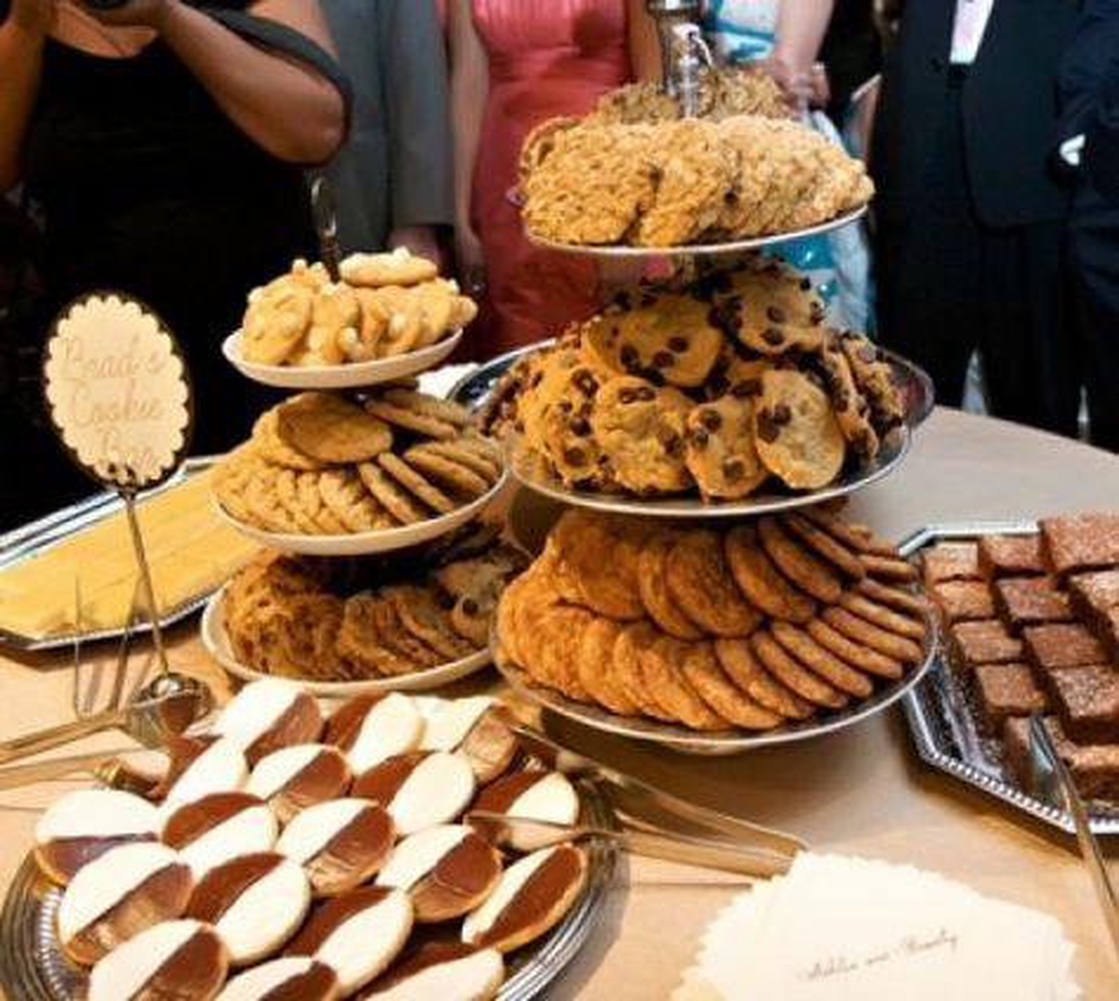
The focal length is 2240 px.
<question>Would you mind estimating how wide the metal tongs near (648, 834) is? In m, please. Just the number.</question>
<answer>0.05</answer>
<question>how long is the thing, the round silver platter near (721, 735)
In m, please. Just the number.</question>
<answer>0.29</answer>
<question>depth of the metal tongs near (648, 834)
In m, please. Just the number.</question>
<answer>1.57</answer>
